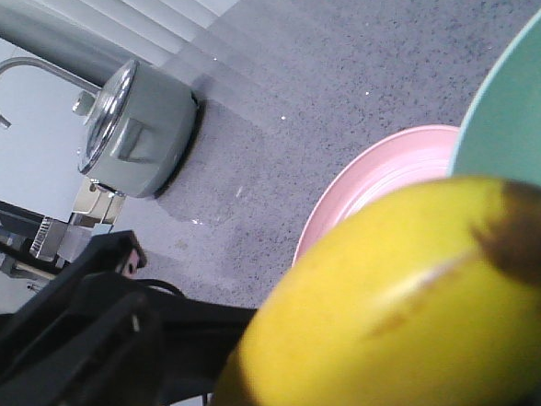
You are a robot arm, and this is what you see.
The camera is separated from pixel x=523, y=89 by 19.3 centimetres.
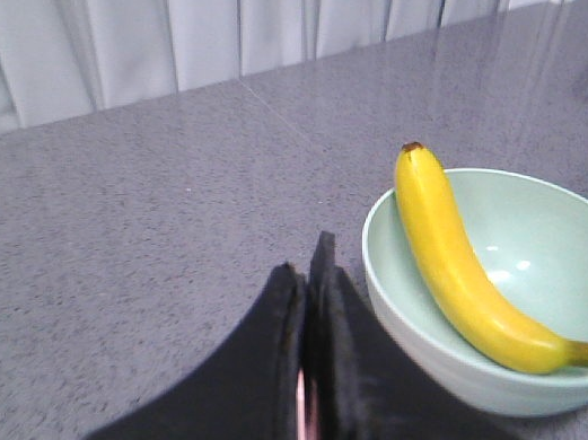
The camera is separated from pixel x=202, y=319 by 44.6 centimetres.
